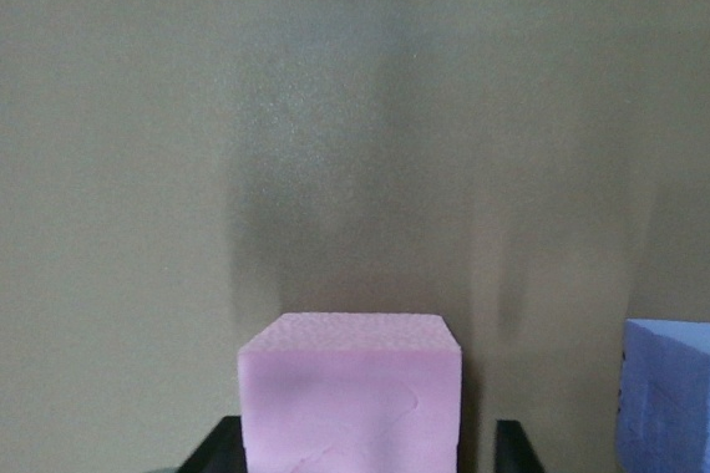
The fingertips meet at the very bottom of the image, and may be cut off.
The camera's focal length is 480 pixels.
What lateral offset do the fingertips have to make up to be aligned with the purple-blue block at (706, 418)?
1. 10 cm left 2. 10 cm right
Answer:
2. 10 cm right
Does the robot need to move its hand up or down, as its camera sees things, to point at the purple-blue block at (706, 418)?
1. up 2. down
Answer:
1. up
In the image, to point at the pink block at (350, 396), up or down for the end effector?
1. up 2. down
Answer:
1. up
